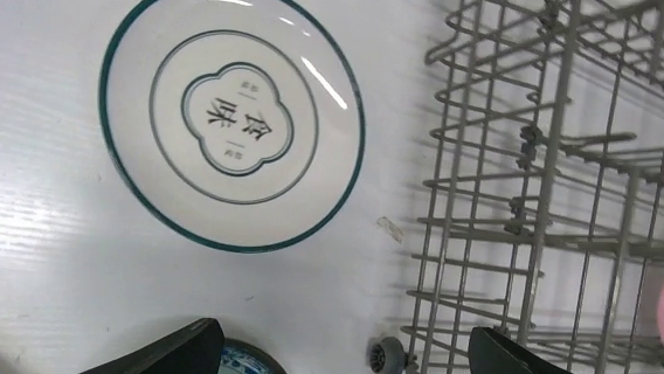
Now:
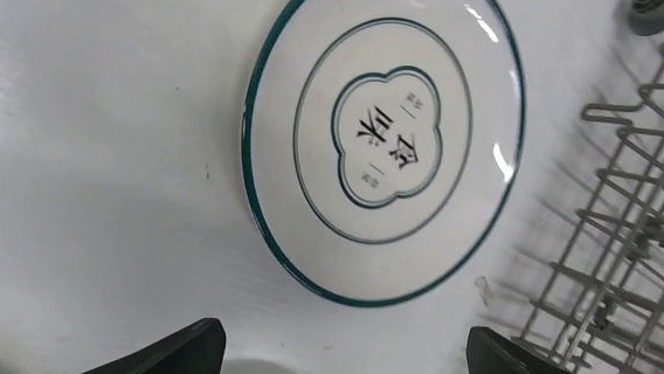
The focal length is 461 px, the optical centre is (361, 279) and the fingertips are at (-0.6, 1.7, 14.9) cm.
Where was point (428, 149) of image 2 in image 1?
[278, 119]
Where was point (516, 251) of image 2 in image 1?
[410, 189]
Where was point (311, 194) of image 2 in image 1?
[186, 175]
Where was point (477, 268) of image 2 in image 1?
[373, 210]
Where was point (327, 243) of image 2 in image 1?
[215, 210]
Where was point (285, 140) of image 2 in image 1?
[148, 140]
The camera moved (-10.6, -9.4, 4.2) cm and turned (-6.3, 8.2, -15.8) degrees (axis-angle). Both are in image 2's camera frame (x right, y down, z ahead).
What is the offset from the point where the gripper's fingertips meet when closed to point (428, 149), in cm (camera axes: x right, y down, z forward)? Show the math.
Match in image 1: (278, 119)
Lens distortion: small
Corrected for the turn = (278, 119) rotated by (6.3, -8.2, 15.8) degrees = (261, 26)
Disparity in x = 261 - 428 = -167 px
Pixels from centre = 261 - 361 = -100 px
Depth = (focal length * move right - pixels from centre * move ahead) / disparity = (461 * (-10.6) - (-100) * 4.2) / (-167) = (-4886.6 - (-420)) / (-167) = -4466.6 / (-167) = 26.7 cm
Right of the camera = (x - centre x) * depth / focal length = (428 - 361) * 26.7 / 461 = 3.9 cm
Down from the camera = (y - centre y) * depth / focal length = (149 - 279) * 26.7 / 461 = -7.5 cm
Offset = (right, down, depth) - fingertips = (3.9, -7.5, 26.7) - (-0.6, 1.7, 14.9) = (4.5, -9.2, 11.8) cm
Between the fingers? no
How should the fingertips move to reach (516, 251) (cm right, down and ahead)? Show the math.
Match in image 1: (410, 189)
Lens distortion: small
Corrected for the turn = (410, 189) rotated by (6.3, -8.2, 15.8) degrees = (375, 145)
Disparity in x = 375 - 516 = -141 px
Pixels from centre = 375 - 361 = 14 px
Depth = (focal length * move right - pixels from centre * move ahead) / disparity = (461 * (-10.6) - 14 * 4.2) / (-141) = (-4886.6 - 58.8) / (-141) = -4945.4 / (-141) = 35.1 cm
Right of the camera = (x - centre x) * depth / focal length = (516 - 361) * 35.1 / 461 = 11.8 cm
Down from the camera = (y - centre y) * depth / focal length = (251 - 279) * 35.1 / 461 = -2.1 cm
Offset = (right, down, depth) - fingertips = (11.8, -2.1, 35.1) - (-0.6, 1.7, 14.9) = (12.4, -3.8, 20.2) cm
Between the fingers? no
